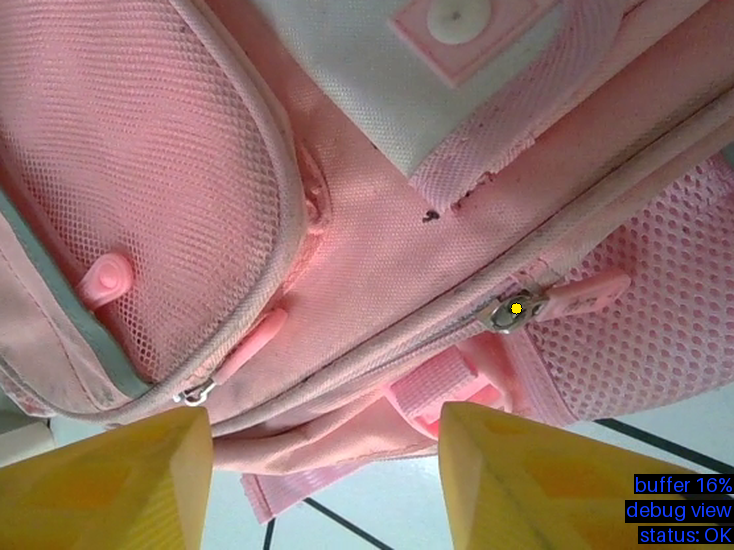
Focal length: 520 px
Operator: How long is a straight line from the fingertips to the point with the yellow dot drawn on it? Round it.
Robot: 0.06 metres
